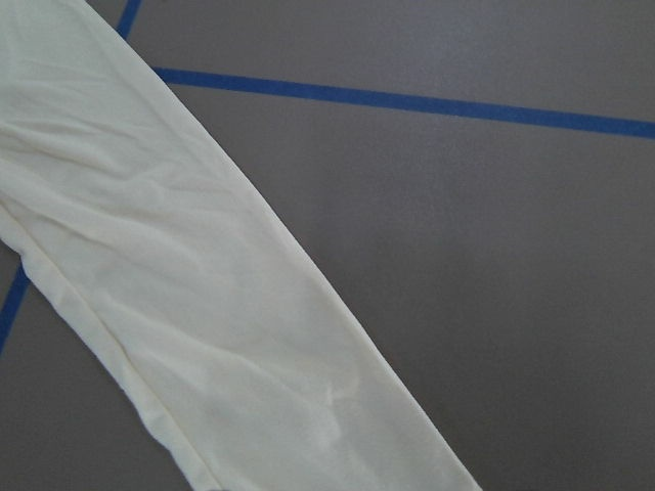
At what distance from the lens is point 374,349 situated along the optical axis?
22.9cm

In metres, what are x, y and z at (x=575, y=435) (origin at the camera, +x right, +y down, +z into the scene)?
(0.111, 0.086, 0.212)

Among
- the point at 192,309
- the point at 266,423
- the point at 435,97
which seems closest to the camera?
the point at 266,423

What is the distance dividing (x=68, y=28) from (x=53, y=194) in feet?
0.40

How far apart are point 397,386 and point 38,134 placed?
257mm

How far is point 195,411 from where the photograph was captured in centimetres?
22.8

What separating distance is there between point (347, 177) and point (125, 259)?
0.13 meters

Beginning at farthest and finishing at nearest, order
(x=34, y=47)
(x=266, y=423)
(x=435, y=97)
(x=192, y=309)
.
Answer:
(x=34, y=47), (x=435, y=97), (x=192, y=309), (x=266, y=423)

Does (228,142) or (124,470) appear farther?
(228,142)

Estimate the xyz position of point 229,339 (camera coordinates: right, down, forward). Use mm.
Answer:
(-50, 48, 238)

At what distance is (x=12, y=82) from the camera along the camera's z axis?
30.2cm

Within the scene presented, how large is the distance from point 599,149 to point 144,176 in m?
0.25

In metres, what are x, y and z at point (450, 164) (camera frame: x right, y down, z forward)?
(0.066, -0.043, 0.256)

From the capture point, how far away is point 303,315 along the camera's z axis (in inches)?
9.38

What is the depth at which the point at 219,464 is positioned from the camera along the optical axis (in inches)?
8.65

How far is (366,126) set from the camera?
0.27 metres

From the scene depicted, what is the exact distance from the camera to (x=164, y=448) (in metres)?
0.23

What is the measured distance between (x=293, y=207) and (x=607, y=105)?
180 millimetres

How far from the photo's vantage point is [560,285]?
23.2 centimetres

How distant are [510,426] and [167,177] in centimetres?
21.8

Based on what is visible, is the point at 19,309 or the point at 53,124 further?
the point at 53,124

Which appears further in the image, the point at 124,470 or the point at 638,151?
the point at 638,151

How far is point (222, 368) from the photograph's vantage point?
0.765 feet
